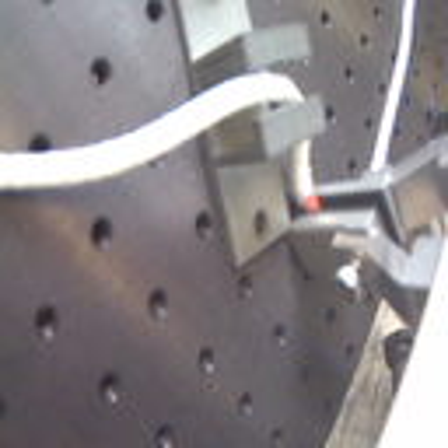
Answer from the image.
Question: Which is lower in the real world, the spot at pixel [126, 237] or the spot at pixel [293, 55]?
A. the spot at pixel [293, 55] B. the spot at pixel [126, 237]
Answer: B

